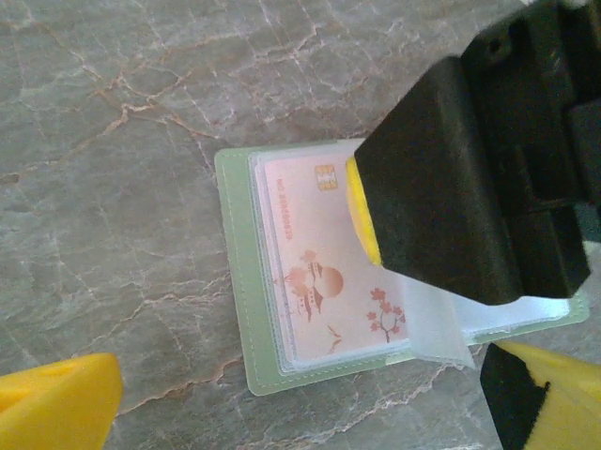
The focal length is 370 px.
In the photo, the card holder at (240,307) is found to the left of the gripper.
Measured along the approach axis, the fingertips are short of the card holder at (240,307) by 57 millimeters.
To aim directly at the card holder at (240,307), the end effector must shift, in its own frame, down.
